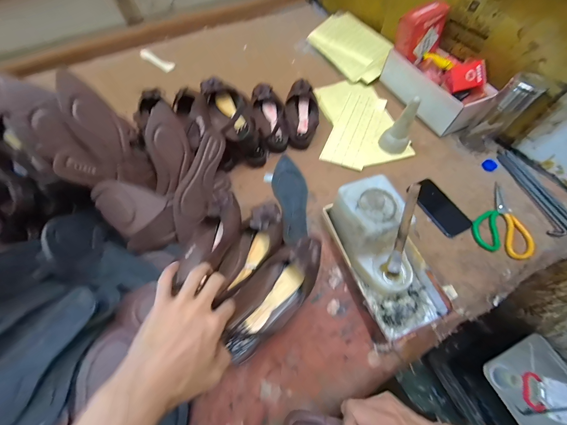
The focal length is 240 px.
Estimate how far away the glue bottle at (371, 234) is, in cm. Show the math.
Edge pixels: (358, 179), (396, 294)
Real size across the view ≈ 22.9 cm
Size in pixels = √((396 − 358)² + (294 − 179)²) = 121 px
Depth = focal length × real size / size in pixels = 240 × 22.9 / 121 = 45.4 cm
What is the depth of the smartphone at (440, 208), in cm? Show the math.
Edge pixels: (416, 183), (463, 231)
Real size across the view ≈ 15.6 cm
Size in pixels = √((463 − 416)² + (231 − 183)²) = 67 px
Depth = focal length × real size / size in pixels = 240 × 15.6 / 67 = 55.9 cm
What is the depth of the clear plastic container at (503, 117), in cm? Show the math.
Edge pixels: (465, 146), (539, 75)
Real size across the view ≈ 24.5 cm
Size in pixels = √((539 − 465)² + (146 − 75)²) = 103 px
Depth = focal length × real size / size in pixels = 240 × 24.5 / 103 = 57.1 cm
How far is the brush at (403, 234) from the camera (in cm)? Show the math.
Edge pixels: (414, 183), (392, 274)
Real size across the view ≈ 15.4 cm
Size in pixels = √((414 − 392)² + (274 − 183)²) = 94 px
Depth = focal length × real size / size in pixels = 240 × 15.4 / 94 = 39.3 cm
